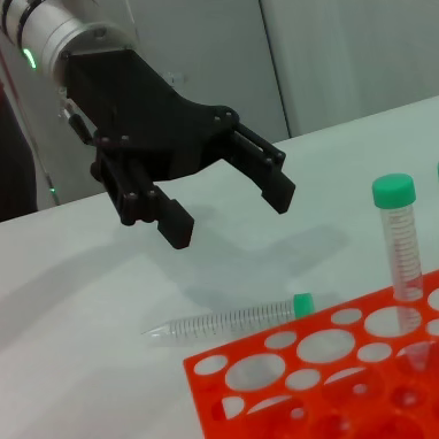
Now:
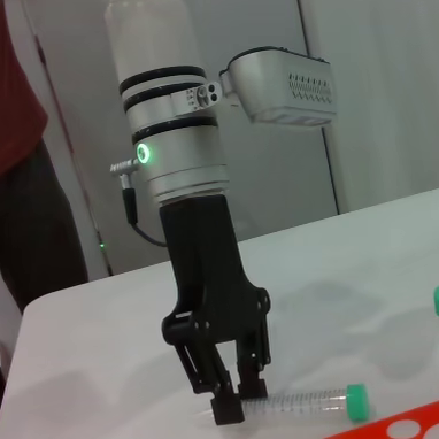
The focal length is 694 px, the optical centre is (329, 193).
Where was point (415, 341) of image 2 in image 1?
[362, 249]
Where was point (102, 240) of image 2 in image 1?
[52, 185]
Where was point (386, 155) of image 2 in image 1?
[338, 89]
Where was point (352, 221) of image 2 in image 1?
[302, 144]
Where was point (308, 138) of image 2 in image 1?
[260, 75]
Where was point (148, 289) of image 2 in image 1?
[98, 215]
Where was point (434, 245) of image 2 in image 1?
[382, 163]
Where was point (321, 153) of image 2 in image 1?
[273, 90]
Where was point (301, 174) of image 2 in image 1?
[254, 112]
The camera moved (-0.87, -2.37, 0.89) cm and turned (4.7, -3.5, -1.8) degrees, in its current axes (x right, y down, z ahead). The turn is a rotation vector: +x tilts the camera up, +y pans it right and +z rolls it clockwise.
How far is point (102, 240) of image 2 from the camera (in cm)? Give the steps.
Same point in image 1: (52, 185)
Lens distortion: small
Without the rotation = (52, 185) rotated by (-4.7, 3.5, 1.8) degrees = (99, 234)
Disparity in y = 234 - 240 = -6 px, too small to triangulate
Estimated depth: about 256.2 cm
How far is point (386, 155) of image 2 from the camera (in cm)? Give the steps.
Same point in image 1: (338, 89)
Lens distortion: small
Without the rotation = (338, 89) rotated by (-4.7, 3.5, 1.8) degrees = (383, 147)
Disparity in y = 147 - 155 = -8 px, too small to triangulate
Estimated depth: about 209.2 cm
